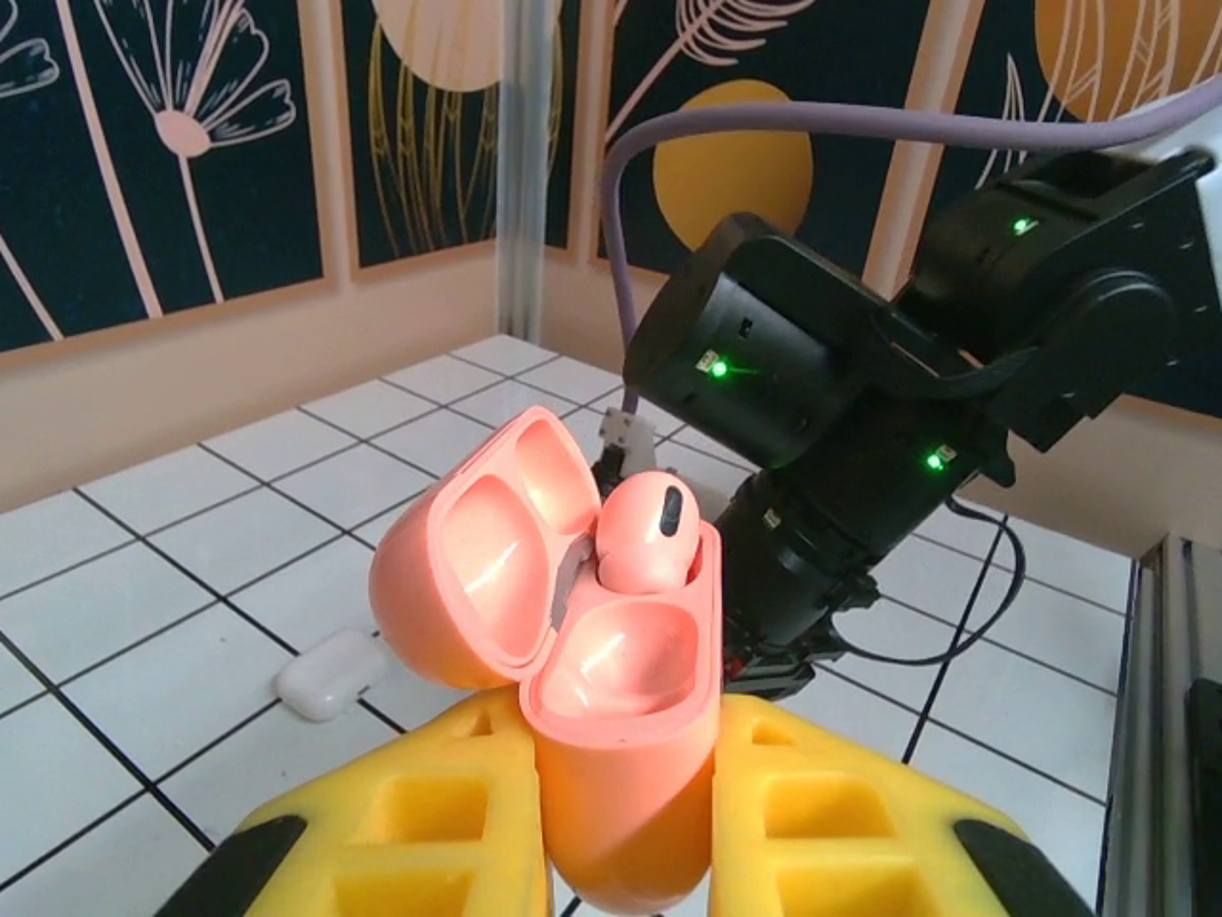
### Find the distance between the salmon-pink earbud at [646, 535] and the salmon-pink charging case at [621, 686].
0.8 in

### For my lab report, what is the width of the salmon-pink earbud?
0.5 in

